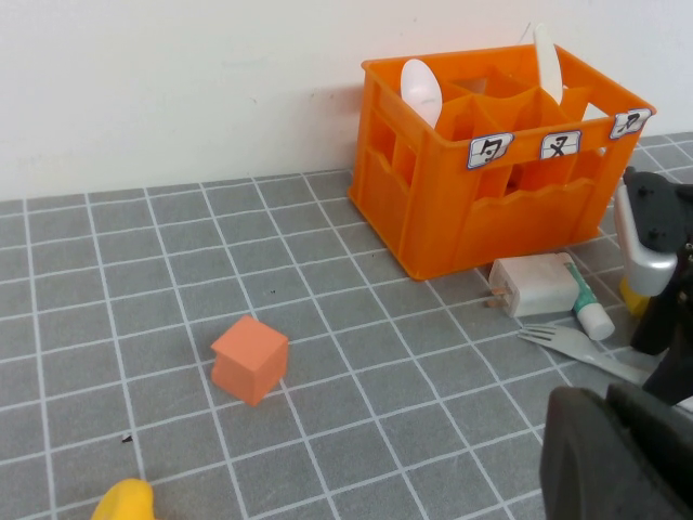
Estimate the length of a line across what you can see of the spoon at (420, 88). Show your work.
Physical size ≈ 4.6 cm
Edges: (402, 70), (441, 109)
Apparent size = √((441 − 402)² + (109 − 70)²) = 55 px
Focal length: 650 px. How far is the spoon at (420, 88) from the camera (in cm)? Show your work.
Distance from the camera = focal length × physical size / apparent size = 650 × 4.6 / 55 = 54.4 cm
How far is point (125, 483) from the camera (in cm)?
34.3
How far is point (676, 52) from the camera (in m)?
0.702
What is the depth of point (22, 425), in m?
0.400
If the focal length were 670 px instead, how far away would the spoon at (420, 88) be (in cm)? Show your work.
Distance from the camera = focal length × physical size / apparent size = 670 × 4.6 / 55 = 56.0 cm
